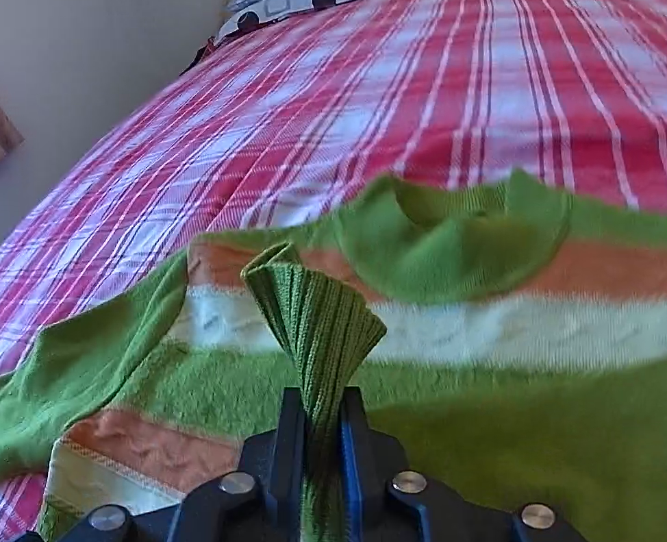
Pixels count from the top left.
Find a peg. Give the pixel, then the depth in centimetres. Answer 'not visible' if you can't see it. not visible
is point <241, 122> further away than 110 cm from cam No
Tell me the distance from the camera to point <558, 9>. No need to be exact. 55 cm
Give a pixel on a ribbed cuff, and its distance along the optical axis in centimetres. Answer 'not visible' if you can't see it. <311, 321>, 11 cm
